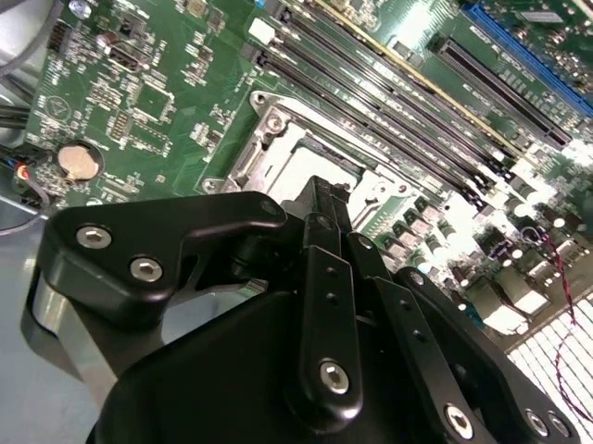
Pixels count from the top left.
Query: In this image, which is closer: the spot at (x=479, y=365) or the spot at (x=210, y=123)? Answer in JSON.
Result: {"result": "spot at (x=479, y=365)"}
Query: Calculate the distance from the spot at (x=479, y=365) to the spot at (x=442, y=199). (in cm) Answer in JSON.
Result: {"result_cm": 14.0}
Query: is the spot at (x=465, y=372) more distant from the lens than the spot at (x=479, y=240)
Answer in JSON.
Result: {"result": false}
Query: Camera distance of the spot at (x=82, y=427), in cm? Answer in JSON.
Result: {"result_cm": 29.2}
